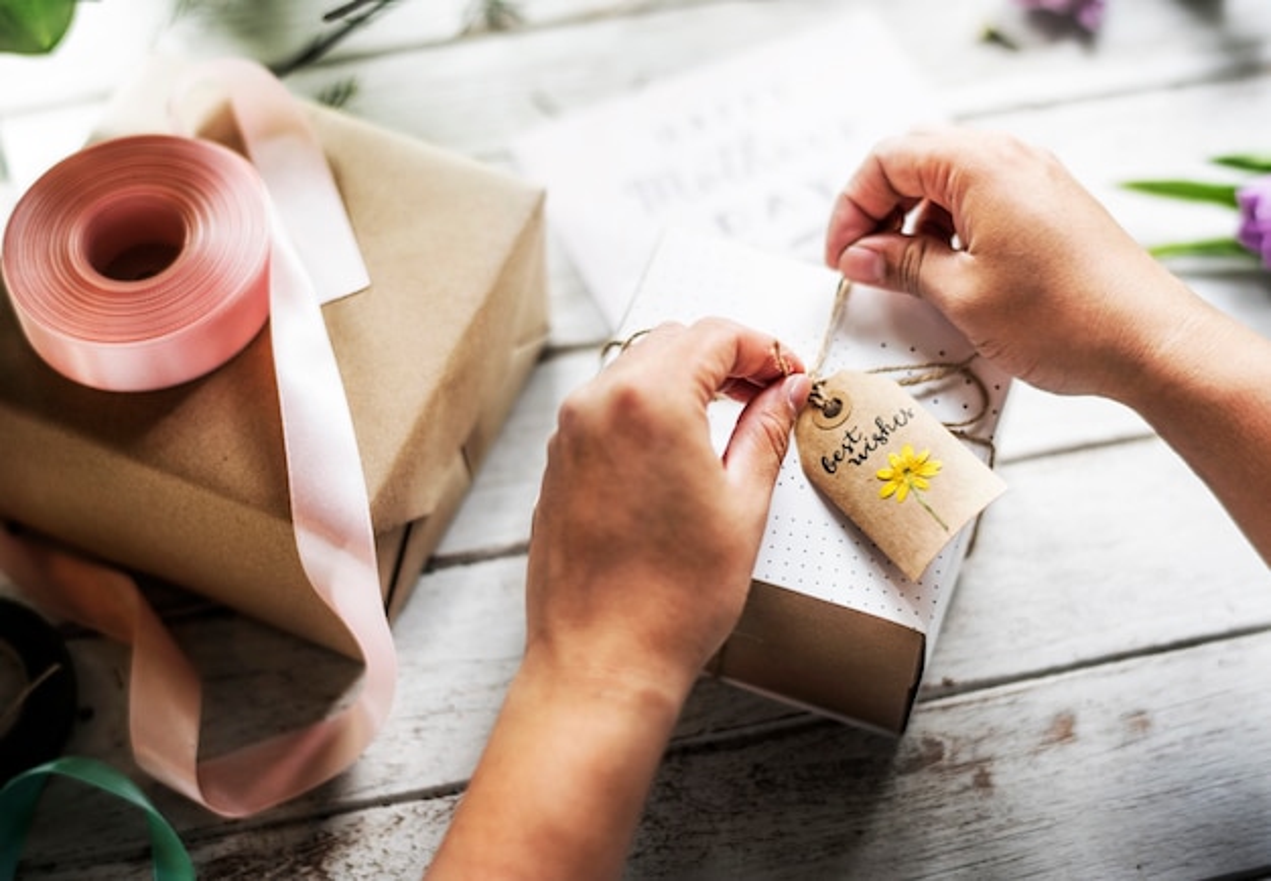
[request] What is the distance between the camera and the gift tag? (Unit: millimetres)
[reply] 548
[request] Estimate depth: point (3, 252). (Unit: millimetres)
[reply] 568
[request] What's the 3D distance the gift tag at (892, 467) to point (204, 743)? (Unit: millimetres)
[reply] 244
[request] Estimate the camera's range to point (204, 743). (Unit: millimetres)
[reply] 625
[request] distance from camera to point (575, 616)? (Unit: millimetres)
[reply] 524
[request] I want to know how far point (417, 427) is from the camera. (Unit: millimetres)
[reply] 586
